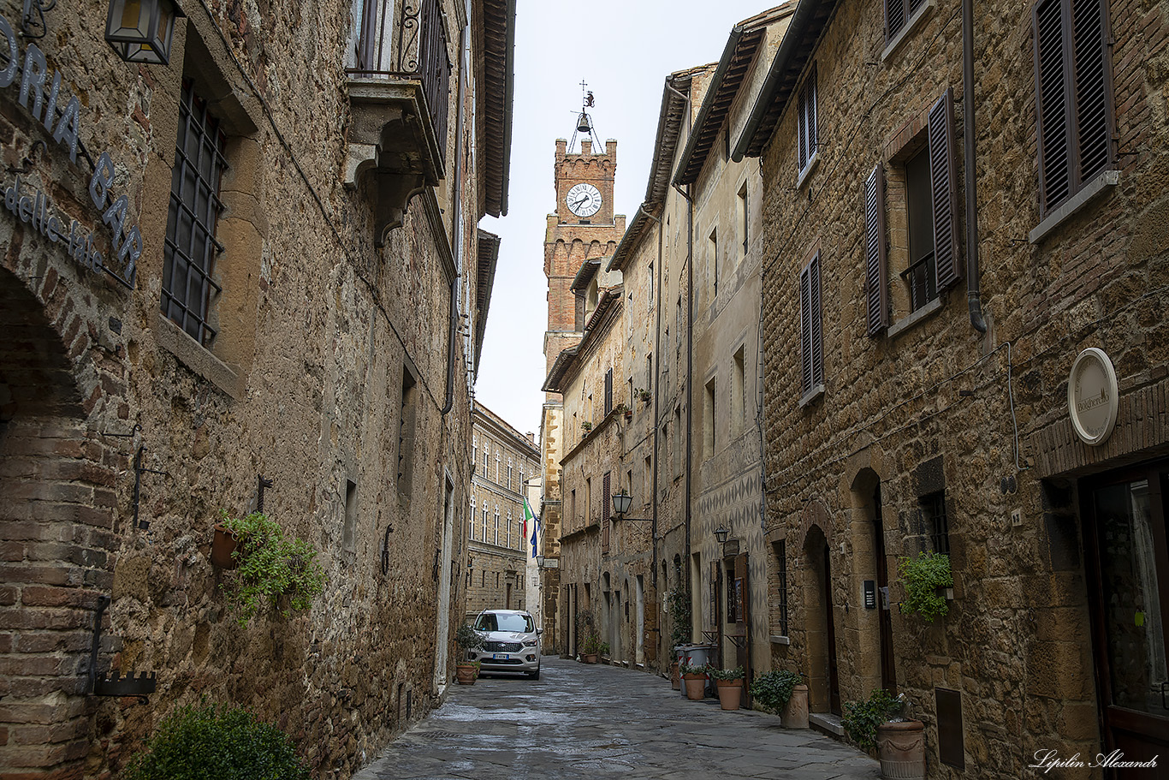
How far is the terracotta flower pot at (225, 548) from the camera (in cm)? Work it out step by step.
Endpoints: (225, 527), (222, 567)
Real size: about 18.8 cm
Size in the image = sqrt((225 - 222)^2 + (567 - 527)^2) = 40 px
Focal length: about 970 px
Depth = focal length * real size / size in the image = 970 * 18.8 / 40 = 455.9 cm
